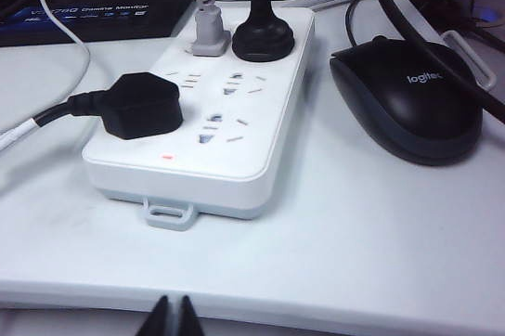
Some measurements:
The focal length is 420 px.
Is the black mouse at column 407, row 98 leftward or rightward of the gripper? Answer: Right
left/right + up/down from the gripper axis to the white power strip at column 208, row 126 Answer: 0.004 meters right; 0.024 meters down
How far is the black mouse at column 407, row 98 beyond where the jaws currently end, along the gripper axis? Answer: 0.129 meters
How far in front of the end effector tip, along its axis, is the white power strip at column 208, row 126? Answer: 0.118 meters
